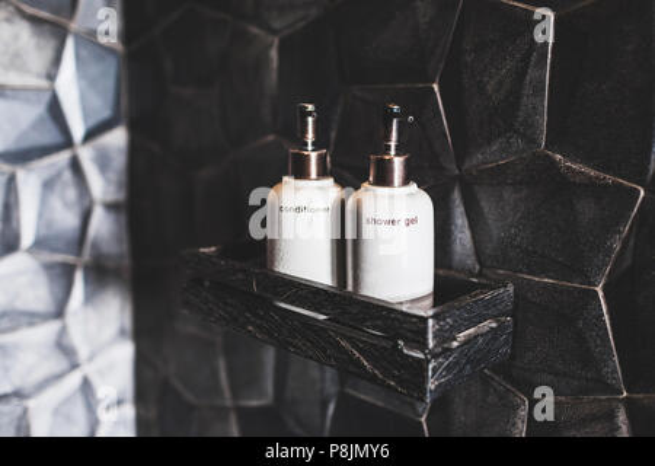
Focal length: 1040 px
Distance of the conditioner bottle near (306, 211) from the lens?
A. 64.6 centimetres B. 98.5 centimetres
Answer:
B.
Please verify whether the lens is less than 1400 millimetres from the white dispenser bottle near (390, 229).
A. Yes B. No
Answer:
A.
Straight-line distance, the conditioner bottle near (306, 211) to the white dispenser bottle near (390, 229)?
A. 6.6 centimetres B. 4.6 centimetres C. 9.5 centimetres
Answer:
C.
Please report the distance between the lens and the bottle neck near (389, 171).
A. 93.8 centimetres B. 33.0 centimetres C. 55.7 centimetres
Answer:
A.
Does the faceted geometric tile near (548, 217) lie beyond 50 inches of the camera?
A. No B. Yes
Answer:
A.
